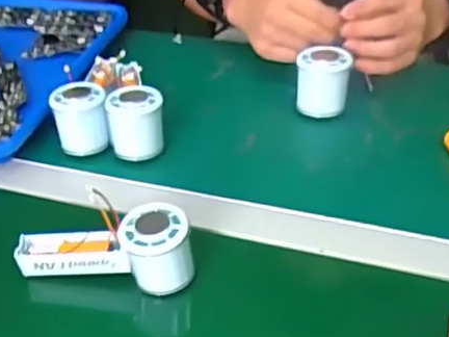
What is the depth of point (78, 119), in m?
0.654
